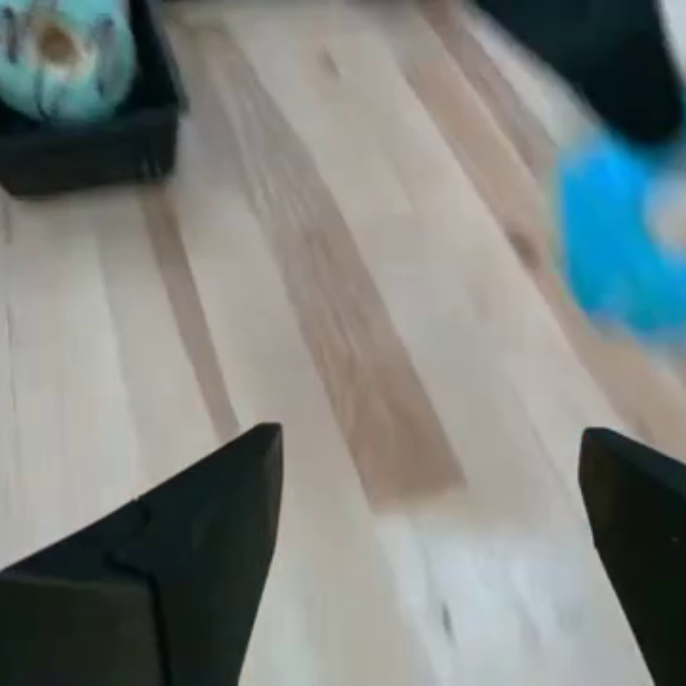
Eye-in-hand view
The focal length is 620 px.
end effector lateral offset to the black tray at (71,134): 6.4 in left.
